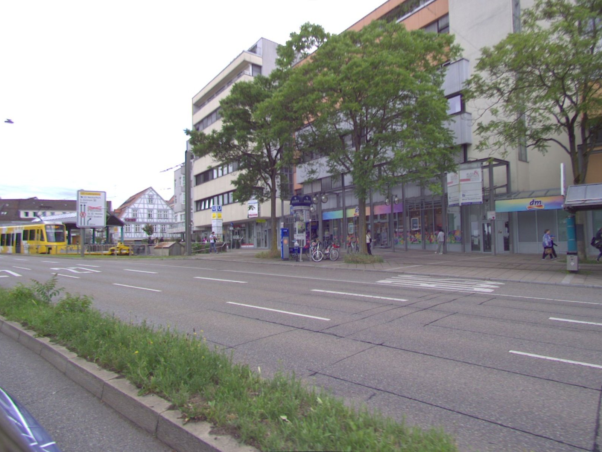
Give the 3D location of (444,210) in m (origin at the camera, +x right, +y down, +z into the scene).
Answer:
(11.86, -1.26, 30.62)

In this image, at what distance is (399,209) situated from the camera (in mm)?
28146

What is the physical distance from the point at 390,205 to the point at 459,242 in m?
5.70

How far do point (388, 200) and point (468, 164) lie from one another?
20.2 ft

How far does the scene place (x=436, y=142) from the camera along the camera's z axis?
18.9 metres

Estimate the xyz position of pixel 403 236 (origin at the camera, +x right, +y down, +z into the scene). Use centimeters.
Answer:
(759, 75, 2747)

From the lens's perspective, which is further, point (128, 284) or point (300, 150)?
point (300, 150)

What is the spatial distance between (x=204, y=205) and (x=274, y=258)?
112 ft

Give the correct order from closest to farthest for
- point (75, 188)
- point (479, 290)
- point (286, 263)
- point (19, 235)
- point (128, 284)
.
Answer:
point (479, 290) < point (128, 284) < point (286, 263) < point (75, 188) < point (19, 235)

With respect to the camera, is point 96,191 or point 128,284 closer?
point 128,284

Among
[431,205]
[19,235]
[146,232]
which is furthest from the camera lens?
[146,232]

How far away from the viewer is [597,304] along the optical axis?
28.1ft

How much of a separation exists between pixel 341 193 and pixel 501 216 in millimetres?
15665

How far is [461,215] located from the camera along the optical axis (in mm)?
26179

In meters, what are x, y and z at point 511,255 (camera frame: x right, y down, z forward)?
(12.52, 1.69, 21.89)

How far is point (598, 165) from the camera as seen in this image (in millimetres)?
20992

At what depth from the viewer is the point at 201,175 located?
5635 centimetres

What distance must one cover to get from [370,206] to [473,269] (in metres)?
18.5

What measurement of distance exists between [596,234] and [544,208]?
13.8 ft

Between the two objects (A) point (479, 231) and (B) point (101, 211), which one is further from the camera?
(B) point (101, 211)

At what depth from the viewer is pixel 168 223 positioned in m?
76.8

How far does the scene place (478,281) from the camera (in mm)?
13021

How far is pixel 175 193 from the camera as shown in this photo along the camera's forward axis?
225ft
